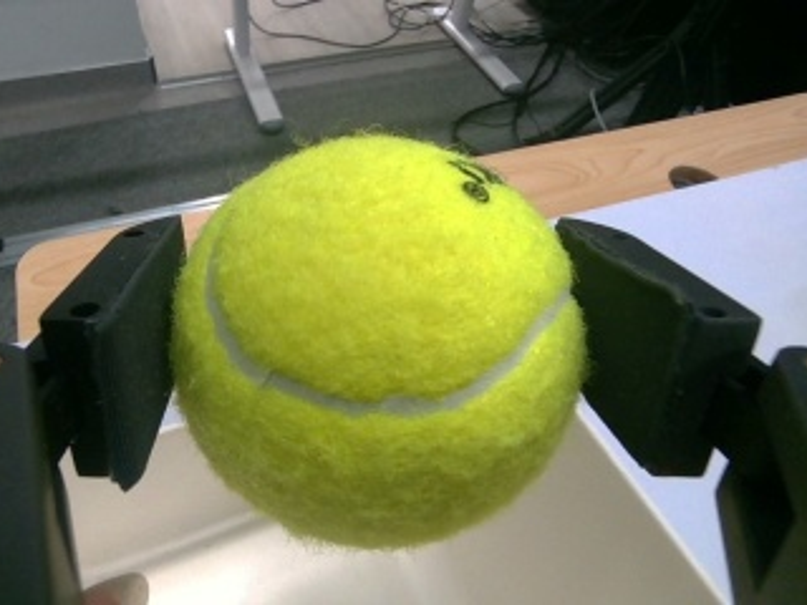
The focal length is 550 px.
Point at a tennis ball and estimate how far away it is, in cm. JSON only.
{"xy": [379, 341], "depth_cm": 5.9}
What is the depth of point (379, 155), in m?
0.070
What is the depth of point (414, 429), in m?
0.060
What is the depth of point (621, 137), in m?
0.512
